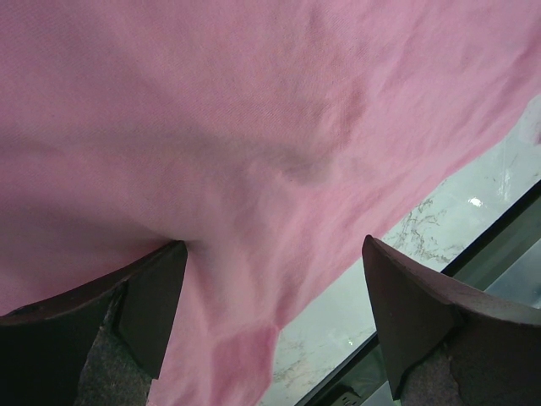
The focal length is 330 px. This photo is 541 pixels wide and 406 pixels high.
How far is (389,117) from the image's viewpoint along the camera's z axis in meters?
0.175

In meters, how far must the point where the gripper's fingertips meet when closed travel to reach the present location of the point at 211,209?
0.031

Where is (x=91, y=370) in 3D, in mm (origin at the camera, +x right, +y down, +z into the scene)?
(-42, 38, 75)

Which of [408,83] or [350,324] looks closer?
[408,83]

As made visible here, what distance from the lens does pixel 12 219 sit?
0.110 meters

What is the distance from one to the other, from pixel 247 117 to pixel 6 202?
88 millimetres

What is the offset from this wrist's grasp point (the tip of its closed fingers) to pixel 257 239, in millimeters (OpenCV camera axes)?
(-8, 0, 26)

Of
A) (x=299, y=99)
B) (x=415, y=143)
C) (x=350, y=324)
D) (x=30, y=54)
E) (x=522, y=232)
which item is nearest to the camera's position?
(x=30, y=54)

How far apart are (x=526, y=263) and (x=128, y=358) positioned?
1.828ft

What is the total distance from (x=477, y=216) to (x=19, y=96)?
34.2cm

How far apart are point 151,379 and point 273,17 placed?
13.2cm

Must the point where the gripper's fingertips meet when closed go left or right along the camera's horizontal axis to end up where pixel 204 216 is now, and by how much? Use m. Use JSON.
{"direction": "left", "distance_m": 0.030}

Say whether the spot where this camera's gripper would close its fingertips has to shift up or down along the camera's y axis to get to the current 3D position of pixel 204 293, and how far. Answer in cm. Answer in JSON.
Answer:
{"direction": "down", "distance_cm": 2.9}

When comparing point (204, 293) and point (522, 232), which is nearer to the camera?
point (204, 293)

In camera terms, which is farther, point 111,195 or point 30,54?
point 111,195

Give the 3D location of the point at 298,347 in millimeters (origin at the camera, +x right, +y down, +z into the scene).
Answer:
(19, 116, 268)

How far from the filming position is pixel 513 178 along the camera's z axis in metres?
0.307

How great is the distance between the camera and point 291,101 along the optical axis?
14.0 centimetres

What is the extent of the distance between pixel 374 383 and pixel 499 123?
0.329 m

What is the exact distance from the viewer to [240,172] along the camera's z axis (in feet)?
0.481

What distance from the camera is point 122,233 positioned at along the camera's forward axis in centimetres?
13.3

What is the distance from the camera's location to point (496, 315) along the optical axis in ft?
0.212

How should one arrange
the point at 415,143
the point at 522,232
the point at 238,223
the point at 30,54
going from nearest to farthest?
the point at 30,54, the point at 238,223, the point at 415,143, the point at 522,232

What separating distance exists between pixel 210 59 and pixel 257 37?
0.064ft

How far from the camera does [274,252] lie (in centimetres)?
18.7

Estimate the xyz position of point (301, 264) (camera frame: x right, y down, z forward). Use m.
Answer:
(0.016, 0.037, 0.207)

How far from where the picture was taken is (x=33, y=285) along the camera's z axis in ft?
0.413
